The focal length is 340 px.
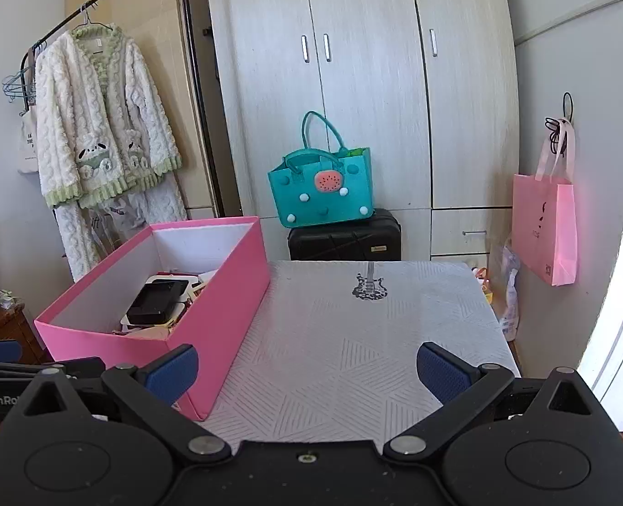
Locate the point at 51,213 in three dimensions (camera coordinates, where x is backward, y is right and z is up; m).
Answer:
(-1.320, -1.283, 0.212)

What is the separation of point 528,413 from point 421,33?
3.970ft

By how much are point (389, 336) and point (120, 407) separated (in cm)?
36.3

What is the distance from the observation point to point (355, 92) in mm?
1057

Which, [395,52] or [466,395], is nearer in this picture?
[466,395]

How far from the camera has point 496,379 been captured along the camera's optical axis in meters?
0.077

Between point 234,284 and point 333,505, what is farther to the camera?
point 234,284

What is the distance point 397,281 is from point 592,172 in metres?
0.607

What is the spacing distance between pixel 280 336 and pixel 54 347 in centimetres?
28.1

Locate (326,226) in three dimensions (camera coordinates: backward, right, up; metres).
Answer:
(-1.093, 0.049, 0.086)

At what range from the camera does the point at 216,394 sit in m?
0.329

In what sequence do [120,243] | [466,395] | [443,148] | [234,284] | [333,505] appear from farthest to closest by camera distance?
[120,243], [443,148], [234,284], [466,395], [333,505]

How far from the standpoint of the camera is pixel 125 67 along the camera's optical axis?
1006mm

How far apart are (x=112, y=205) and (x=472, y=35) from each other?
163.6cm

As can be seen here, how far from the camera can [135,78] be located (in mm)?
1045

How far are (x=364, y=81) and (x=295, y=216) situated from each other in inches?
20.31

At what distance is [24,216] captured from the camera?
1.172m

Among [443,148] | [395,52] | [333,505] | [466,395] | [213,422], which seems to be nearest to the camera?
[333,505]

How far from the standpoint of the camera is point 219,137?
140.1cm

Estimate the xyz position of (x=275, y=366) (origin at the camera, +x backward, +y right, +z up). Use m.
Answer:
(-0.369, -0.040, -0.127)

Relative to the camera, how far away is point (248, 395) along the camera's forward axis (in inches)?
13.05

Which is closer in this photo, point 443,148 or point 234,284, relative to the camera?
point 234,284

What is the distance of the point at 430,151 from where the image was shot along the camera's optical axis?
1108 mm
